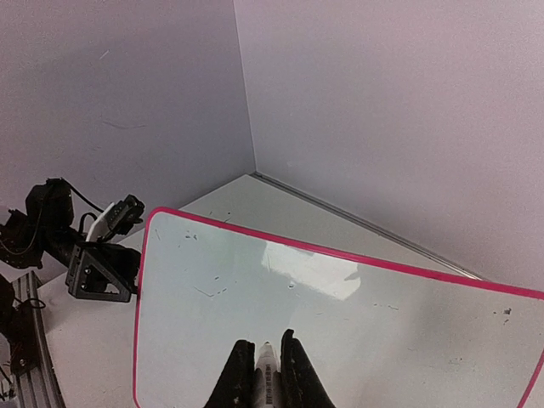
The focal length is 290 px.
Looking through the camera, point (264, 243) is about 25.2 centimetres away.
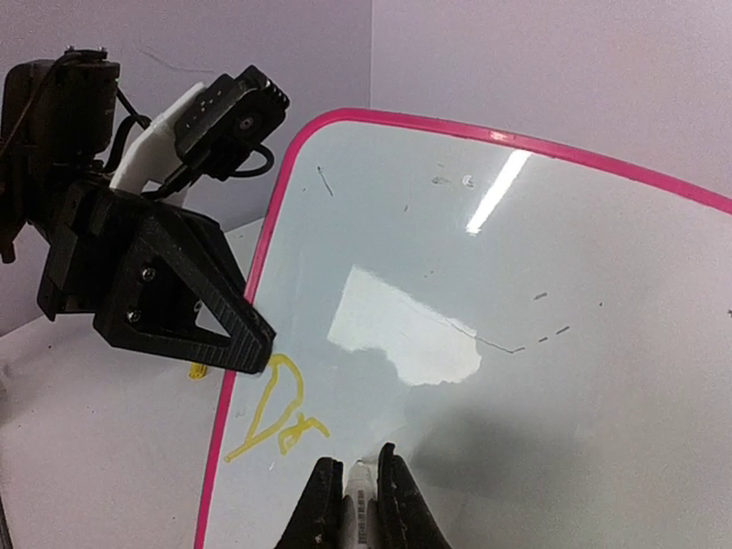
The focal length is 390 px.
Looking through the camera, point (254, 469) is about 16.0 centimetres away.
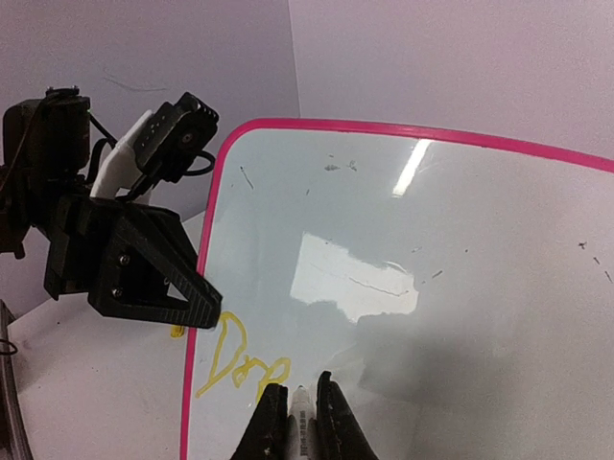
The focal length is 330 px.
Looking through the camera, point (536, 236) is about 11.5 centimetres away.
